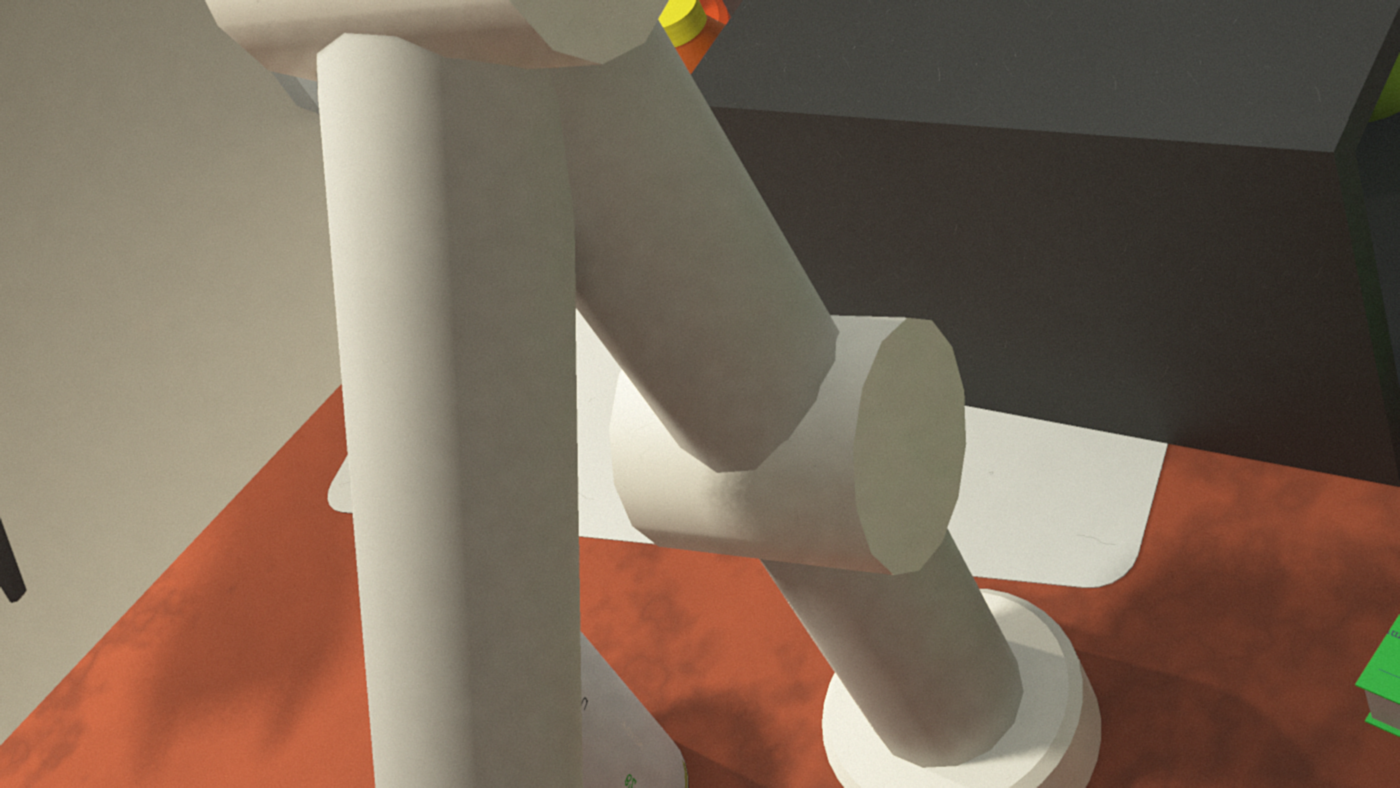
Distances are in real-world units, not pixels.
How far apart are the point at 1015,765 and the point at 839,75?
25.7 cm

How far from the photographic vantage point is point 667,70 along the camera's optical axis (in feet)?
1.287

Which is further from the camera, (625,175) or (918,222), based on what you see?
(918,222)

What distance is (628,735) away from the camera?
62.7 cm

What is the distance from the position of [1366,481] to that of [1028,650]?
0.147 metres

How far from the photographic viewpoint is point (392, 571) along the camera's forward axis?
1.349 feet

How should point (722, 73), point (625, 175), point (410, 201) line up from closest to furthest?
1. point (410, 201)
2. point (625, 175)
3. point (722, 73)

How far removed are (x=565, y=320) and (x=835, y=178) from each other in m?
0.274

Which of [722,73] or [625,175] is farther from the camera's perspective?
[722,73]

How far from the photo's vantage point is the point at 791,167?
66.1 centimetres

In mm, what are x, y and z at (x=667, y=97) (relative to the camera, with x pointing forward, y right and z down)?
(392, -7, -68)

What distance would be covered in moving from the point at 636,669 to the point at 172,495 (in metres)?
1.634

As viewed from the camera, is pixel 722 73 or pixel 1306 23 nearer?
pixel 1306 23

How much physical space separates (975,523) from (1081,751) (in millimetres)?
128

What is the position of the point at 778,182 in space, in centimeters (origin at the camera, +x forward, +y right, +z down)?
(67.4, 3.1, -8.4)

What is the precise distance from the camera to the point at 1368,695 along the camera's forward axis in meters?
0.566

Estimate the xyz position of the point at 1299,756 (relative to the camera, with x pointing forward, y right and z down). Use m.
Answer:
(0.580, 0.204, 0.123)

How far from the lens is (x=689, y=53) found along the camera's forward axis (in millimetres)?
841

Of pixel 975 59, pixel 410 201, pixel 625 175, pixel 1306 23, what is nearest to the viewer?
pixel 410 201

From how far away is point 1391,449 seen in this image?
61.3 centimetres

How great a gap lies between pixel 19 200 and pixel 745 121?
257.0 cm

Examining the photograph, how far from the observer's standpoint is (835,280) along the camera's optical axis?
710 mm

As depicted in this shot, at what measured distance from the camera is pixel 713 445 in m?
0.466
